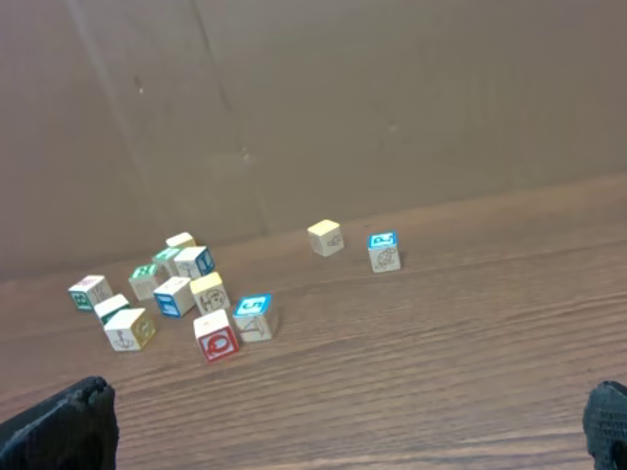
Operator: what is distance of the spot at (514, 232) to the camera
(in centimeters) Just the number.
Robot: 48.9
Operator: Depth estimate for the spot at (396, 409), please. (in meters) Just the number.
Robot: 0.323
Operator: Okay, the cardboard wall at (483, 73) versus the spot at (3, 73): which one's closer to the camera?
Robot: cardboard wall at (483, 73)
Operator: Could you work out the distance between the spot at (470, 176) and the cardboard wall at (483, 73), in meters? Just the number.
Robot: 0.127
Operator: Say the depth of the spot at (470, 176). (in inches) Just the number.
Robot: 23.0
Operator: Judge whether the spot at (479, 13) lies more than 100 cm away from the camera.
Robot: No.
